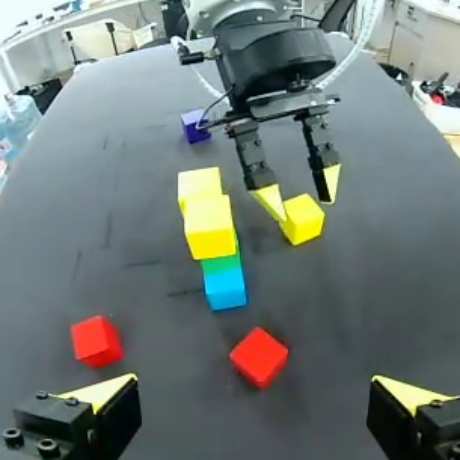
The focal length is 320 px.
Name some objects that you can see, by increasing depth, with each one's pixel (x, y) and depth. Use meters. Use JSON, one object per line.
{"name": "yellow cube", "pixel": [208, 226], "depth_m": 0.197}
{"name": "red cube", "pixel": [260, 356], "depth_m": 0.214}
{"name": "yellow cube", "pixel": [199, 183], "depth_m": 0.218}
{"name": "red cube", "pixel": [95, 341], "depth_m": 0.221}
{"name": "green cube", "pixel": [211, 266], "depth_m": 0.238}
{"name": "blue cube", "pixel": [223, 288], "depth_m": 0.240}
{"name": "yellow cube", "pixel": [303, 222], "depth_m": 0.275}
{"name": "purple cube", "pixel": [193, 133], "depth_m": 0.374}
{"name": "clear plastic water jug", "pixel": [23, 110], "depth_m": 1.418}

